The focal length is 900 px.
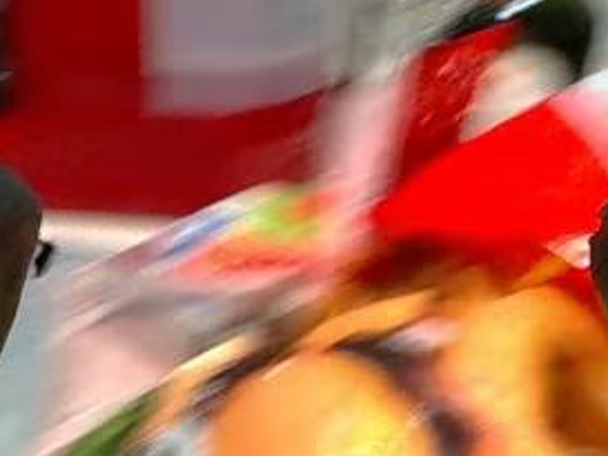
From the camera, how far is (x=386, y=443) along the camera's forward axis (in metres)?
0.121

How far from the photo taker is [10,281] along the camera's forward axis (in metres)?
0.097

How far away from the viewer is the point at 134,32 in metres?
0.364

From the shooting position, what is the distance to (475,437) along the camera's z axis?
0.125m

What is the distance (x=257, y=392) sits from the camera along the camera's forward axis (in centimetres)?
12.7

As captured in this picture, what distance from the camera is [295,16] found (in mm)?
390
